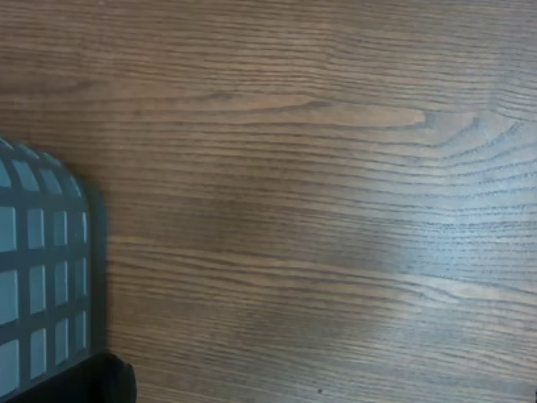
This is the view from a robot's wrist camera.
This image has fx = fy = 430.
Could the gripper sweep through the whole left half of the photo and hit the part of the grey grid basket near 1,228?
Yes
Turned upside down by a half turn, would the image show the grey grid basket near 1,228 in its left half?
No
